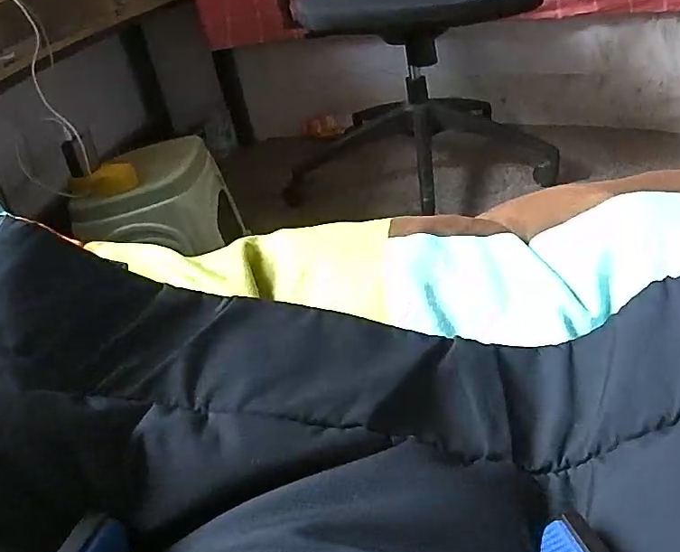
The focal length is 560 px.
What distance separates the spot at pixel (277, 208) from the spot at pixel (422, 131), in m? Answer: About 0.40 metres.
Guess how far the spot at pixel (422, 131) is from the lens. I need it in m. Answer: About 1.24 metres.
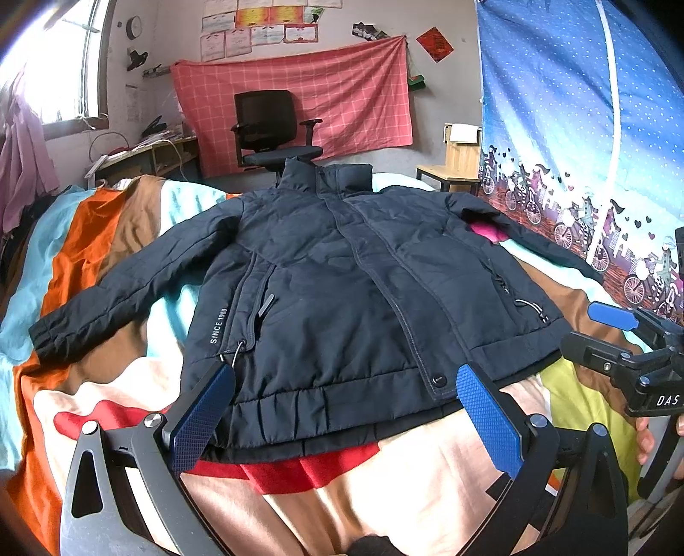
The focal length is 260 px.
What distance separates the spot at pixel (277, 157) from the spot at pixel (387, 354), in m? Answer: About 1.45 metres.
Guess how far the spot at pixel (299, 83) is from the lens. I need it in m. Answer: About 1.52 metres.
